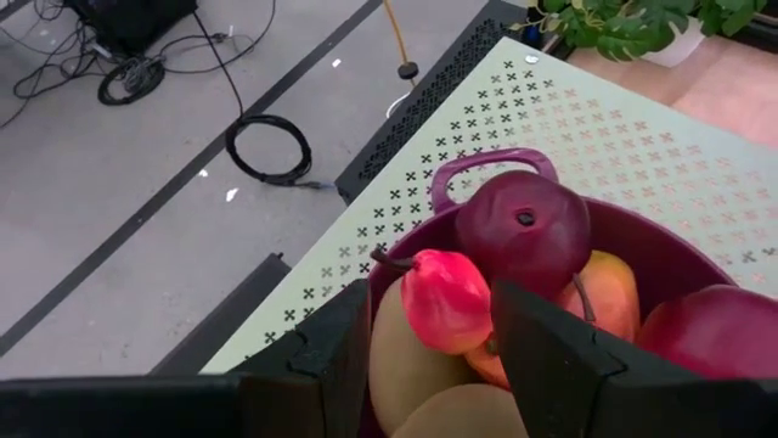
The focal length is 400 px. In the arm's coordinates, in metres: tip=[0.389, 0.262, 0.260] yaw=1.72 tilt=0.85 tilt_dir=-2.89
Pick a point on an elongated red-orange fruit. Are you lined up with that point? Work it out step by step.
Elongated red-orange fruit: pixel (449, 298)
Where the gripper would land if it went straight down: (428, 292)
Error right in the picture ≈ 0.006 m
Error up in the picture ≈ -0.002 m
Picture right, in the arm's axes = (cos(yaw), sin(yaw)) = (cos(1.72), sin(1.72)) = (-0.149, 0.989)
Picture up, in the arm's axes = (-sin(yaw), cos(yaw)) = (-0.989, -0.149)
Move = error right × picture right + error up × picture up = 0.006 × (-0.149, 0.989) + (-0.002) × (-0.989, -0.149) = (0.001, 0.006) m
New position = tip + move = (0.389, 0.262) + (0.001, 0.006) = (0.390, 0.268) m
Length of the move = √(0.001² + 0.006²) = 0.006 m
Lined up (within 0.02 m)? 0.006 < 0.02, so yes
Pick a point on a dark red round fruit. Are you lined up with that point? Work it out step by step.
Dark red round fruit: pixel (523, 231)
Where the gripper would land if it went straight down: (428, 292)
Error right in the picture ≈ 0.029 m
Error up in the picture ≈ 0.019 m
Picture right, in the arm's axes = (cos(yaw), sin(yaw)) = (cos(1.72), sin(1.72)) = (-0.149, 0.989)
Picture up, in the arm's axes = (-sin(yaw), cos(yaw)) = (-0.989, -0.149)
Move = error right × picture right + error up × picture up = 0.029 × (-0.149, 0.989) + 0.019 × (-0.989, -0.149) = (-0.023, 0.026) m
New position = tip + move = (0.389, 0.262) + (-0.023, 0.026) = (0.366, 0.288) m
Length of the move = √((-0.023)² + 0.026²) = 0.035 m
Lined up (within 0.02 m)? 0.035 ≥ 0.02, so no
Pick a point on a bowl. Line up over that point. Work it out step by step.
Bowl: pixel (681, 248)
Where the gripper would land if it went straight down: (428, 292)
Error right in the picture ≈ 0.092 m
Error up in the picture ≈ 0.024 m
Picture right, in the arm's axes = (cos(yaw), sin(yaw)) = (cos(1.72), sin(1.72)) = (-0.149, 0.989)
Picture up, in the arm's axes = (-sin(yaw), cos(yaw)) = (-0.989, -0.149)
Move = error right × picture right + error up × picture up = 0.092 × (-0.149, 0.989) + 0.024 × (-0.989, -0.149) = (-0.037, 0.087) m
New position = tip + move = (0.389, 0.262) + (-0.037, 0.087) = (0.352, 0.349) m
Length of the move = √((-0.037)² + 0.087²) = 0.095 m
Lined up already (within 0.02 m)? 0.095 ≥ 0.02, so no
